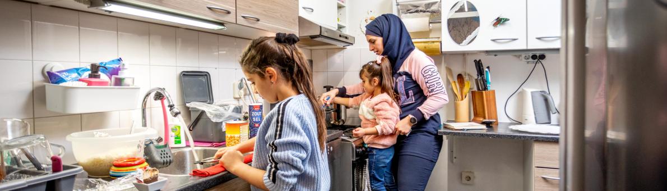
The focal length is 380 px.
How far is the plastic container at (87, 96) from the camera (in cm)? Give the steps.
Opposite edges: (45, 98), (140, 101)
Actual size ≈ 28.2 cm
Size in the image = √((140 - 45)² + (101 - 98)²) = 95 px
Depth = focal length × actual size / size in the image = 380 × 28.2 / 95 = 112.8 cm
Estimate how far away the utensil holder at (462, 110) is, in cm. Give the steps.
Opposite edges: (467, 94), (467, 122)
Actual size ≈ 17.4 cm
Size in the image = 122 - 94 = 28 px
Depth = focal length × actual size / size in the image = 380 × 17.4 / 28 = 236.1 cm
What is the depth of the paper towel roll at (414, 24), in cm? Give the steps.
Opposite edges: (404, 25), (429, 23)
Actual size ≈ 16.4 cm
Size in the image = √((429 - 404)² + (25 - 23)²) = 25 px
Depth = focal length × actual size / size in the image = 380 × 16.4 / 25 = 249.3 cm
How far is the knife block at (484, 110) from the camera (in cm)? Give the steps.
Opposite edges: (493, 89), (493, 126)
Actual size ≈ 22.3 cm
Size in the image = 126 - 89 = 37 px
Depth = focal length × actual size / size in the image = 380 × 22.3 / 37 = 229.0 cm
